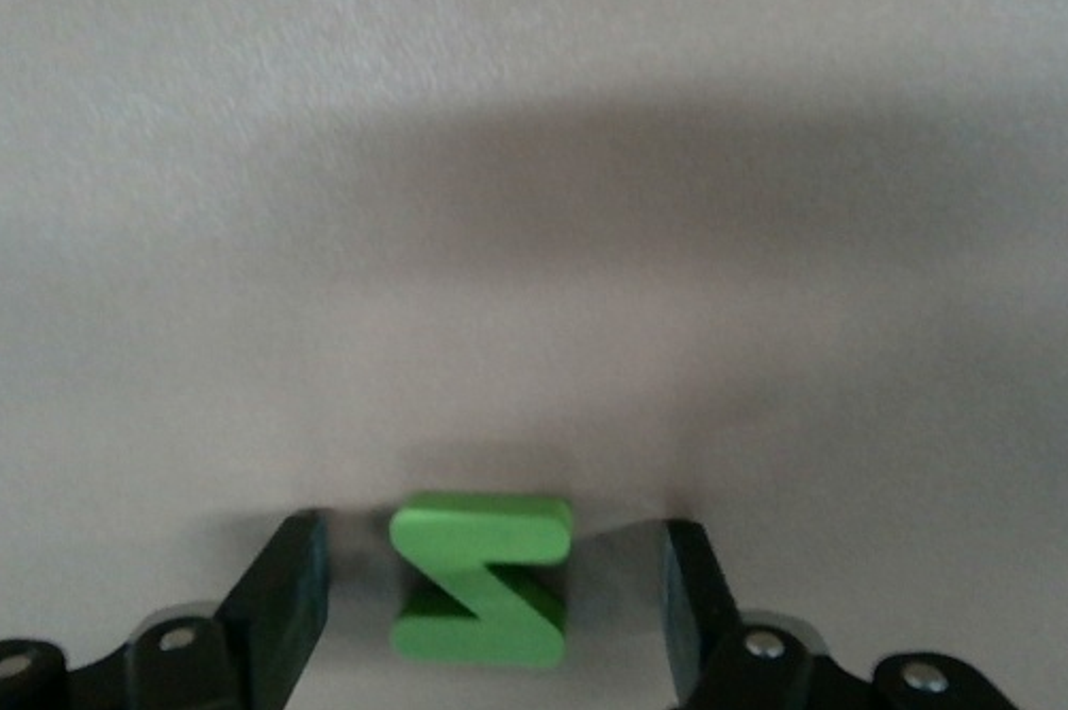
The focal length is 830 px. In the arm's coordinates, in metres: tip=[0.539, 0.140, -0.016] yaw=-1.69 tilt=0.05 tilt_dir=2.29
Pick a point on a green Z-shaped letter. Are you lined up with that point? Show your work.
Green Z-shaped letter: at (481, 579)
Spot straight below the gripper: (493, 580)
Offset right in the image ≈ 0.000 m
Offset up in the image ≈ 0.010 m
Image right, in the arm's axes = (cos(yaw), sin(yaw)) = (cos(-1.69), sin(-1.69)) = (-0.119, -0.993)
Image up, in the arm's axes = (-sin(yaw), cos(yaw)) = (0.993, -0.119)
Move = offset right · image right + offset up · image up = 0.000 · (-0.119, -0.993) + 0.010 · (0.993, -0.119) = (0.010, -0.001) m
New position = tip + move = (0.539, 0.140) + (0.010, -0.001) = (0.549, 0.139) m
Length of the move = √(0.010² + (-0.001)²) = 0.010 m
Lined up (within 0.02 m)? 0.010 < 0.02, so yes
